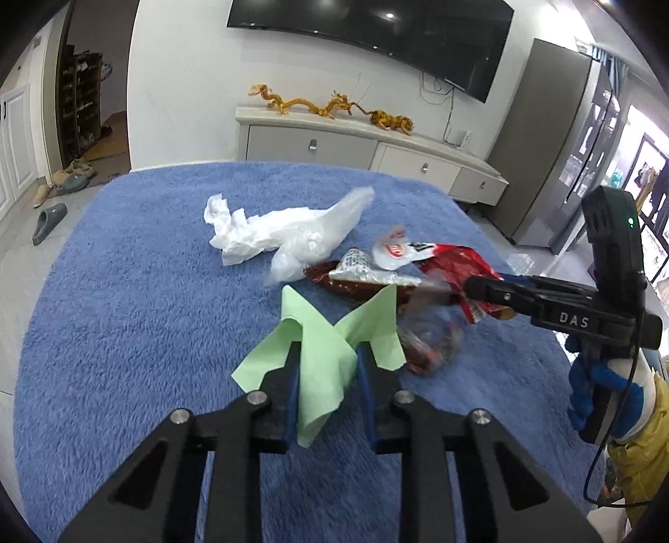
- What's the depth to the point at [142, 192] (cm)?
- It's roughly 25.3 cm from the lens.
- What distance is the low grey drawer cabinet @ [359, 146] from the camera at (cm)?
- 106.0 cm.
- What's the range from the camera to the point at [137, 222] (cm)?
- 21.8 cm, roughly.
